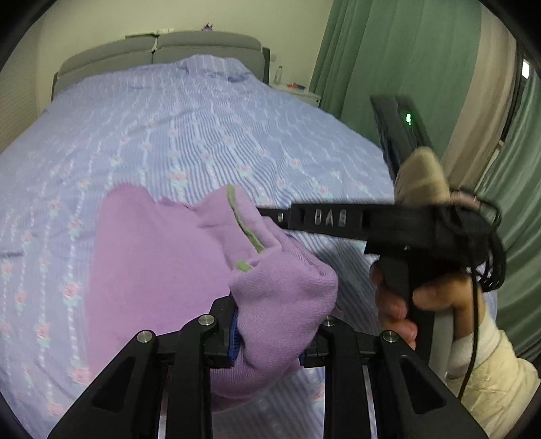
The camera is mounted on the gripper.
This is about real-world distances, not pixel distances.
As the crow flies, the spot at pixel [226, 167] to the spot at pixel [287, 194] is 10 cm.
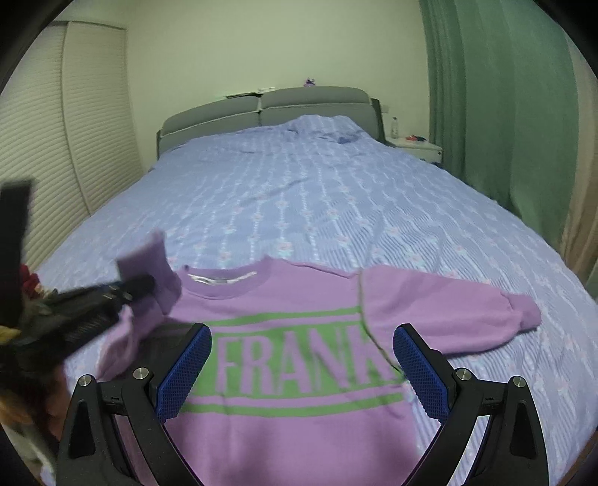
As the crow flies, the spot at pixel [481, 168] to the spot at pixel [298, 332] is 168 cm.
